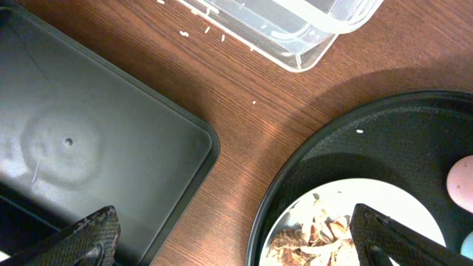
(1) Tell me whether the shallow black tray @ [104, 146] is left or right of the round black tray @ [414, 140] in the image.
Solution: left
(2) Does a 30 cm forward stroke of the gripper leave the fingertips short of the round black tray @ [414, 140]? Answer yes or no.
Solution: No.
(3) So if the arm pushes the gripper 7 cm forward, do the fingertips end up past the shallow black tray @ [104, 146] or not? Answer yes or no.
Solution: No.
